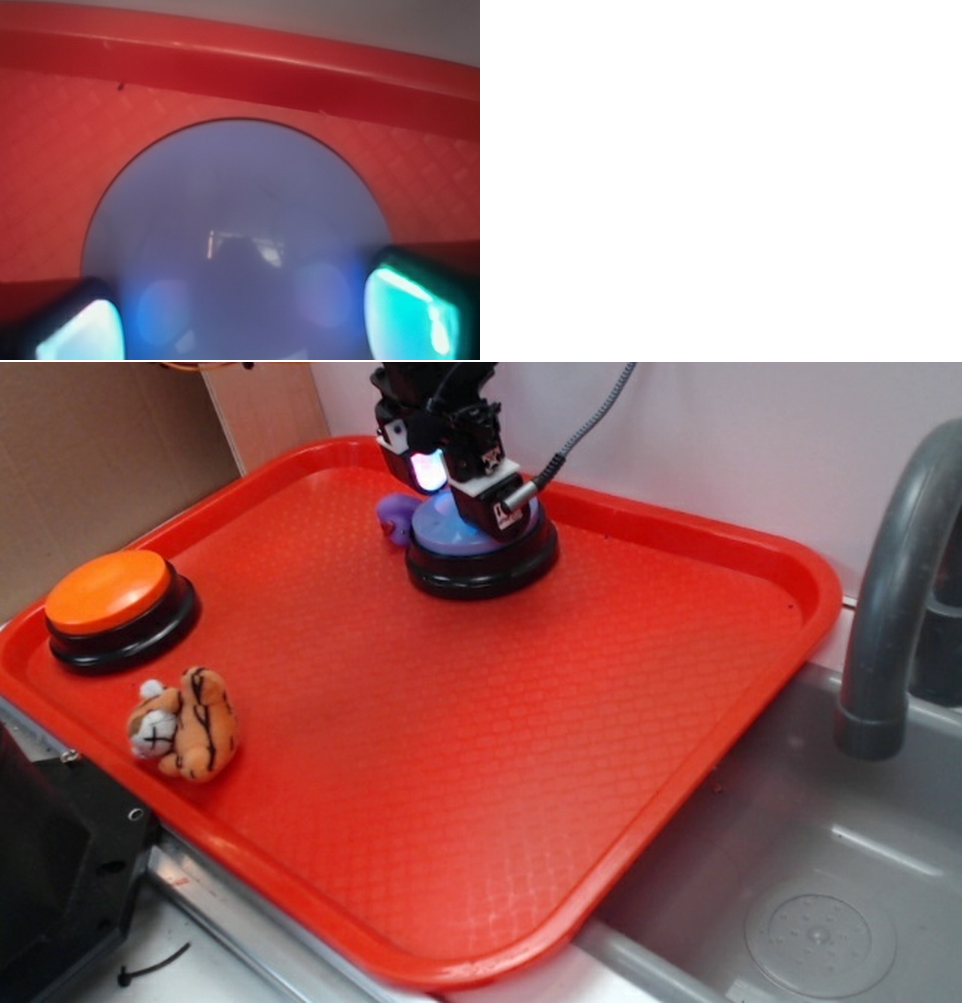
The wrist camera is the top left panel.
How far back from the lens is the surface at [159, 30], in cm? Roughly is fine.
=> About 9 centimetres.
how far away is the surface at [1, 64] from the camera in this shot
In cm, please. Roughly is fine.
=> About 10 centimetres.
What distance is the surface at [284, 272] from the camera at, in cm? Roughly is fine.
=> About 8 centimetres.
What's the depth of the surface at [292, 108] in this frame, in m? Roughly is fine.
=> About 0.11 metres.
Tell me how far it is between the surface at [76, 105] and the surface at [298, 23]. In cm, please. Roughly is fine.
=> About 8 centimetres.
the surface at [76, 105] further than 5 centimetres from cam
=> Yes.
